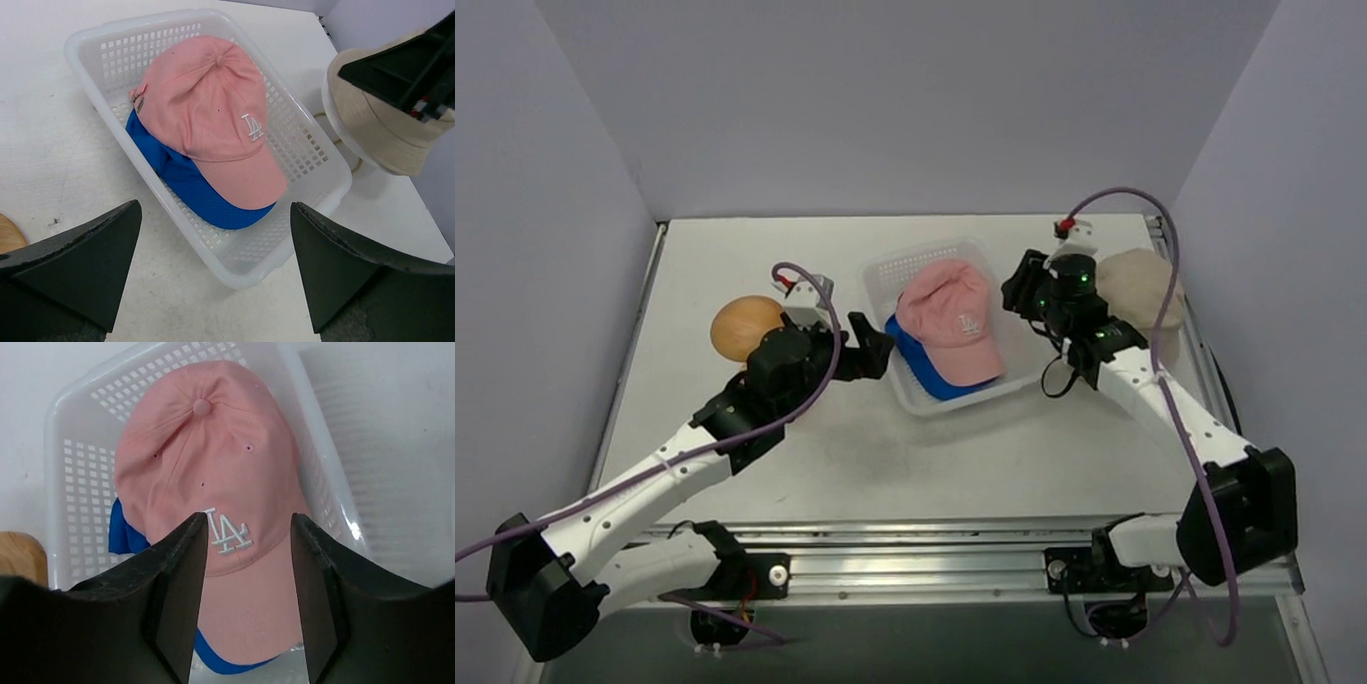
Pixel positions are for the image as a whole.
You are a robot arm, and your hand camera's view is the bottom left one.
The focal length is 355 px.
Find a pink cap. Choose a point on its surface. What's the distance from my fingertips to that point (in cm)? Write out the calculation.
Where the fingertips would meet: at (242, 515), depth ≈ 14.9 cm
Pink cap: at (207, 445), depth ≈ 29.7 cm
Ahead = object depth - fingertip depth = 29.7 - 14.9 = 14.8 cm
Right of the fingertips ≈ -3.2 cm
Down from the fingertips ≈ -4.0 cm
Straight-line distance = sqrt(ahead^2 + right^2 + down^2) = sqrt(14.8^2 + (-3.2)^2 + (-4.0)^2) = 15.7 cm
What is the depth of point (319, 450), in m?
0.25
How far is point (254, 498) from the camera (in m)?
0.27
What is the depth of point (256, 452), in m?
0.26
